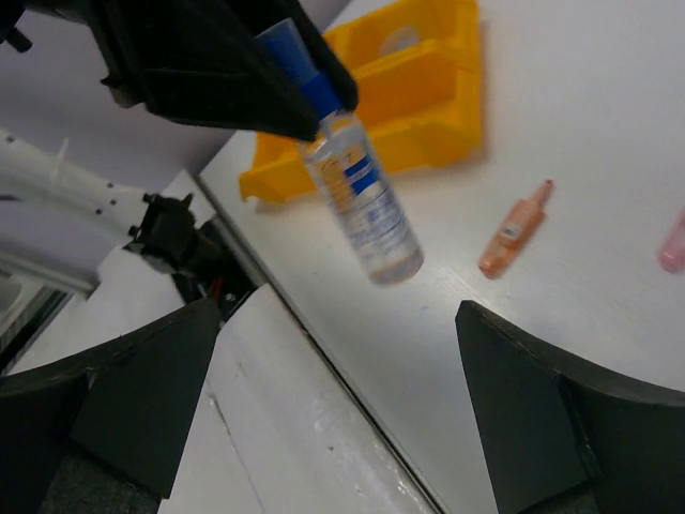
Right now, the orange pen is 12.3 inches from the gripper tips.
The distance from the fingertips to the blue cap is 4.3 inches.
